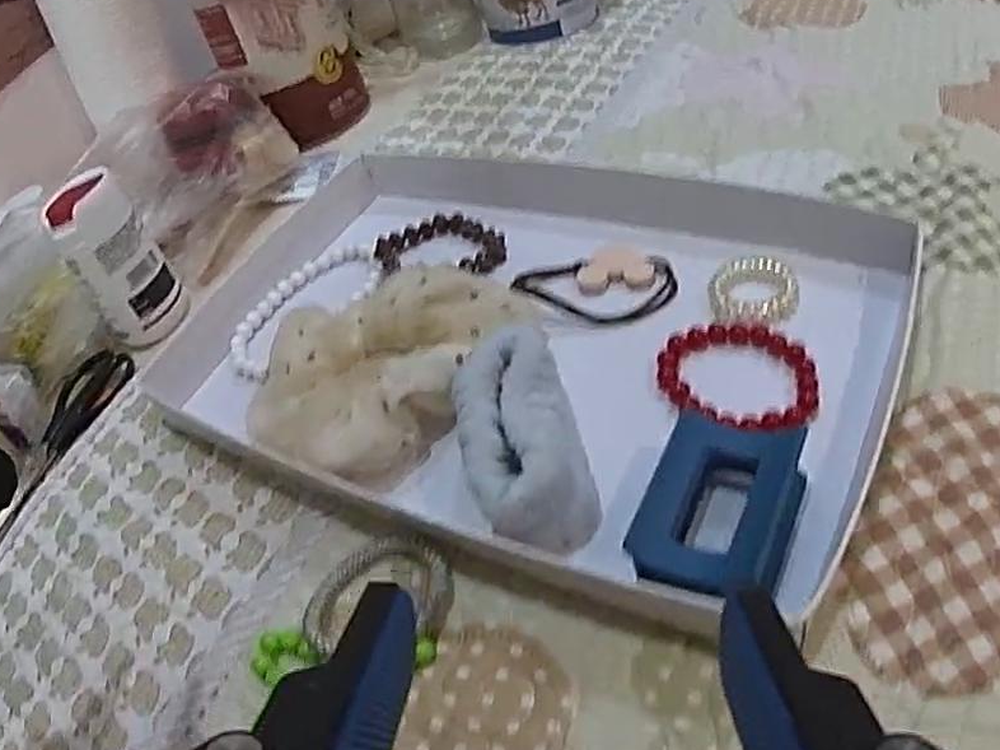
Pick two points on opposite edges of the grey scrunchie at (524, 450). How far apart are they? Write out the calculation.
Physical size ≈ 8.4 cm
Opposite edges: (486, 339), (550, 553)
Size in pixels = √((550 − 486)² + (553 − 339)²) = 223 px
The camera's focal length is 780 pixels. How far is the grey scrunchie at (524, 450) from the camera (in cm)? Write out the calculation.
Distance from the camera = focal length × physical size / size in pixels = 780 × 8.4 / 223 = 29.4 cm
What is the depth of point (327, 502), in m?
0.329
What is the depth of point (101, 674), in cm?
28.9
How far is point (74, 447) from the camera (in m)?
0.385
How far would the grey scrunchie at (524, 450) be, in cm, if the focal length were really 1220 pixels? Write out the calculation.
Distance from the camera = focal length × physical size / size in pixels = 1220 × 8.4 / 223 = 46.0 cm
